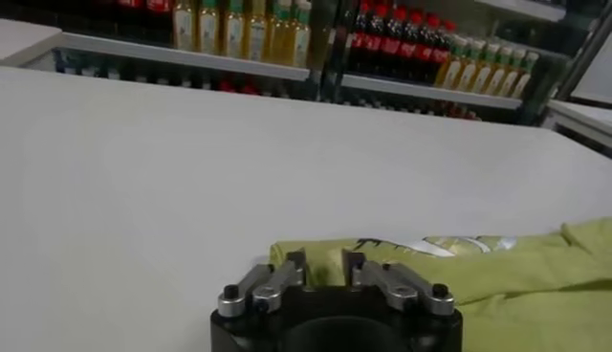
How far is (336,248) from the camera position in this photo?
0.286 m

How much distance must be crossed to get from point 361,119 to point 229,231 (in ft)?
1.256

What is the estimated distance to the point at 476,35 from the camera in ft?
4.393

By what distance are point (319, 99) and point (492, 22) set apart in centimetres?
109.3

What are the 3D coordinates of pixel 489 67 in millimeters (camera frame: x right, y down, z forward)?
(735, -455, 1258)

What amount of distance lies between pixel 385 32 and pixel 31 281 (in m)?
1.159

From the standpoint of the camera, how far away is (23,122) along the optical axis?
0.352 m

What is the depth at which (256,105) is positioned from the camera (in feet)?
1.738

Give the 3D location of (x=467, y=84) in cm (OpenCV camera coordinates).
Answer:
(66.1, -39.5, 128.7)

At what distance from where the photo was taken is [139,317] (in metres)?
0.204

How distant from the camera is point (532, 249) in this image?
339 millimetres

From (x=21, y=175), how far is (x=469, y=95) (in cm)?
139.3

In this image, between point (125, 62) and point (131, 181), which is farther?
point (125, 62)

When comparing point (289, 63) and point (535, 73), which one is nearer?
point (289, 63)

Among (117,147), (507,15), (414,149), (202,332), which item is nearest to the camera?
(202,332)

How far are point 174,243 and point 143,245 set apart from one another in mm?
23

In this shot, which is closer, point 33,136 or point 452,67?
point 33,136

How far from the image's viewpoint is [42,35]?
2.000ft

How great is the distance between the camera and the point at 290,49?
1.041 m

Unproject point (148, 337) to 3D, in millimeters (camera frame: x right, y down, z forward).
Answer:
(-98, 97, 195)

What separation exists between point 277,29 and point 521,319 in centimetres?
98.8

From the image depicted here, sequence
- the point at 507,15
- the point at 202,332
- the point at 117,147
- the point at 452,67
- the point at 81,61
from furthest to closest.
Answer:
the point at 507,15
the point at 452,67
the point at 81,61
the point at 117,147
the point at 202,332

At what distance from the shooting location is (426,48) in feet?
3.785
